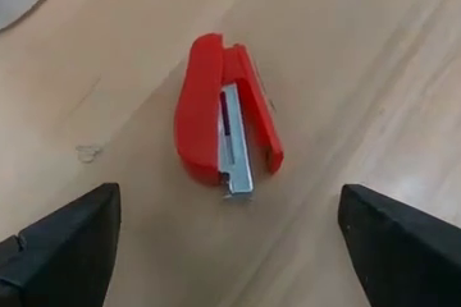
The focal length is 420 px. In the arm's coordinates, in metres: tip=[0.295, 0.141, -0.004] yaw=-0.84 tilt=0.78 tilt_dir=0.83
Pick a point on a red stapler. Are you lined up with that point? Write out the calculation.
Red stapler: pixel (224, 129)
Spot straight below the gripper: (233, 211)
Error right in the picture ≈ -0.001 m
Error up in the picture ≈ 0.018 m
Picture right, in the arm's axes = (cos(yaw), sin(yaw)) = (cos(-0.84), sin(-0.84)) = (0.667, -0.745)
Picture up, in the arm's axes = (-sin(yaw), cos(yaw)) = (0.745, 0.667)
Move = error right · picture right + error up · picture up = -0.001 · (0.667, -0.745) + 0.018 · (0.745, 0.667) = (0.013, 0.013) m
Goal = tip + move = (0.295, 0.141) + (0.013, 0.013) = (0.308, 0.154) m
Distance to move = √(0.013² + 0.013²) = 0.018 m
Lined up (within 0.02 m)? 0.018 < 0.02, so yes
